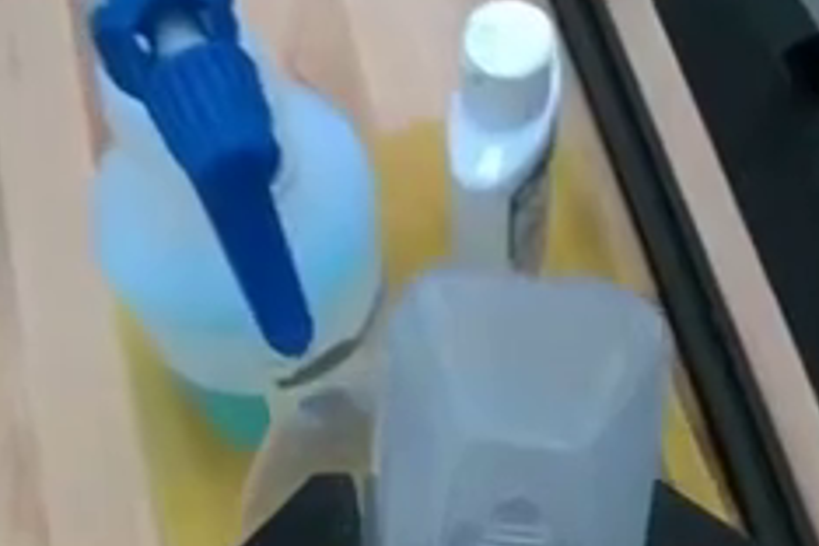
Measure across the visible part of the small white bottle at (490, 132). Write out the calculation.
Physical size ≈ 3.2 cm
Endpoints: (451, 129), (556, 137)
Size in pixels = √((556 − 451)² + (137 − 129)²) = 105 px
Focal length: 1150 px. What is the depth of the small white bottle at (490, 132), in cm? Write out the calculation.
Distance = focal length × physical size ÷ size in pixels = 1150 × 3.2 ÷ 105 = 35.0 cm
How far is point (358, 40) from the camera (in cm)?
54.4
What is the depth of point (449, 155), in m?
0.35
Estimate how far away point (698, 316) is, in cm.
46.4
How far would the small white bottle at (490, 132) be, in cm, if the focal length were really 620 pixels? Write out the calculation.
Distance = focal length × physical size ÷ size in pixels = 620 × 3.2 ÷ 105 = 18.9 cm
